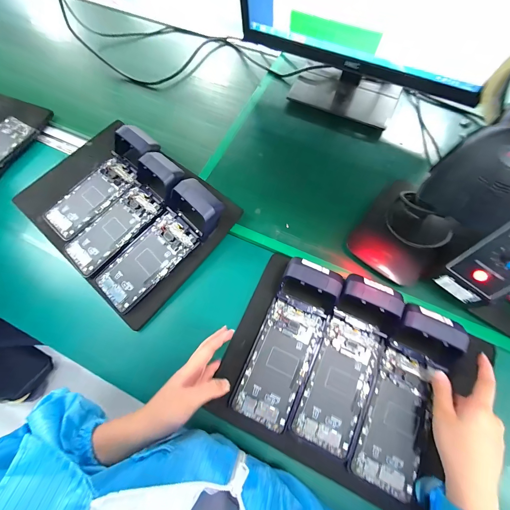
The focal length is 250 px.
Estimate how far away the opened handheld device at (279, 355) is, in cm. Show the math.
Edges: (318, 266), (254, 421)
Real size ≈ 22.5 cm
Apparent size = √((318 - 254)² + (421 - 266)²) = 168 px
Distance from the camera = focal length × real size / apparent size = 250 × 22.5 / 168 = 33.5 cm
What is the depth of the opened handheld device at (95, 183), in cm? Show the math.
Edges: (145, 133), (58, 234)
Real size ≈ 22.8 cm
Apparent size = √((145 - 58)² + (234 - 133)²) = 133 px
Distance from the camera = focal length × real size / apparent size = 250 × 22.8 / 133 = 42.9 cm
